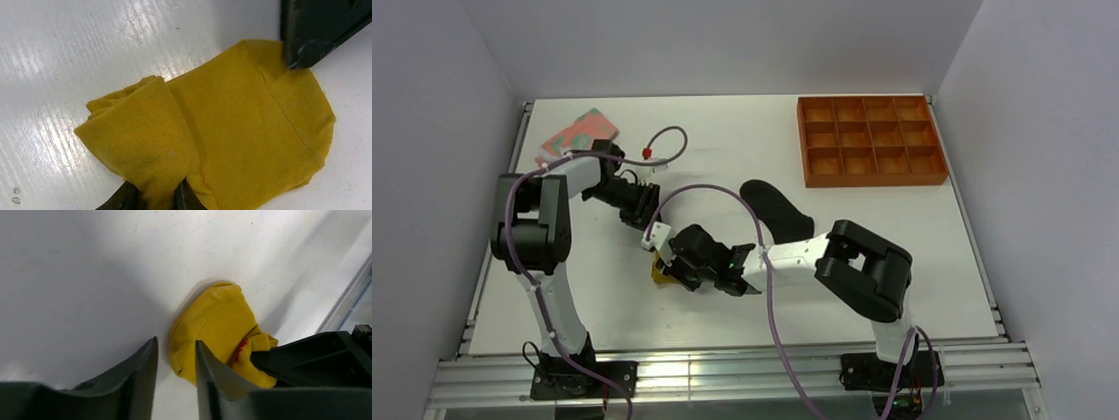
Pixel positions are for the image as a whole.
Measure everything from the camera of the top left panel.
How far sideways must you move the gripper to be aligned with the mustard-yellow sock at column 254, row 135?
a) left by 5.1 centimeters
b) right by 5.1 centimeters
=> b
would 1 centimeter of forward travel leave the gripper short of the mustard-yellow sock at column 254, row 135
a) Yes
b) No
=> a
